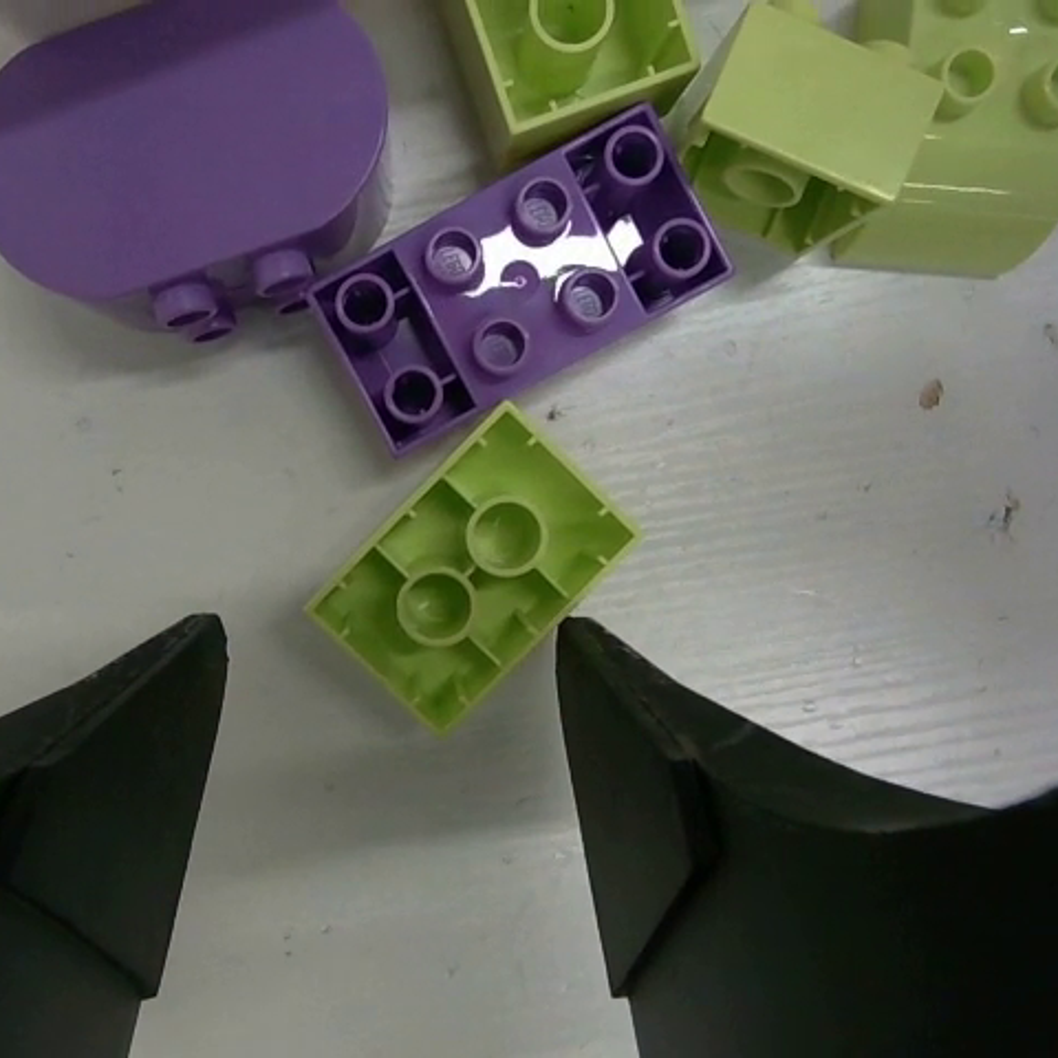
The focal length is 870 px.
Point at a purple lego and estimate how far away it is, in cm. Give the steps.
Position in the image: (594, 241)
Endpoints: (351, 374), (689, 188)
Size in the image = √((689 − 351)² + (374 − 188)²) = 386 px
Physical size ≈ 6.3 cm
Distance = focal length × physical size / size in the image = 870 × 6.3 / 386 = 14.2 cm
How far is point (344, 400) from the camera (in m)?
0.162
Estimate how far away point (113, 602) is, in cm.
16.5
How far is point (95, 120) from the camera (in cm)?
12.8
